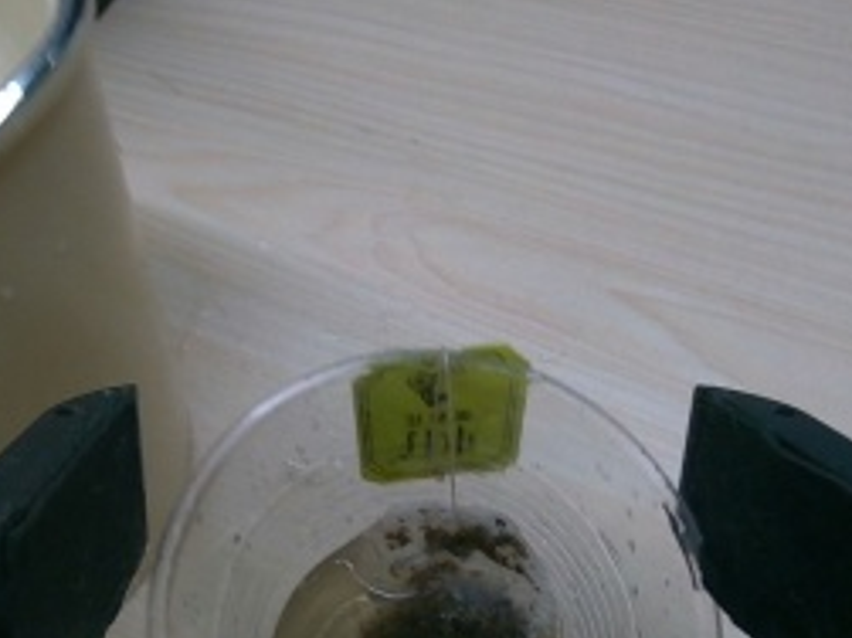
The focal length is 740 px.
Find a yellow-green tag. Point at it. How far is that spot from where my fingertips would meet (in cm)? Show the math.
Where the fingertips would meet: pixel (402, 432), depth: about 11.2 cm
Yellow-green tag: pixel (439, 398), depth: about 12.2 cm
Forward = object depth - fingertip depth = 12.2 - 11.2 = 1.0 cm
Right of the fingertips: about 0.7 cm
Down from the fingertips: about -0.5 cm
Distance = sqrt(forward^2 + right^2 + down^2) = sqrt(1.0^2 + 0.7^2 + (-0.5)^2) = 1.3 cm
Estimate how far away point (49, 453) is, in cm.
7.7
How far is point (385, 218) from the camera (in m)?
0.257
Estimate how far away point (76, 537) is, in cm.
7.6
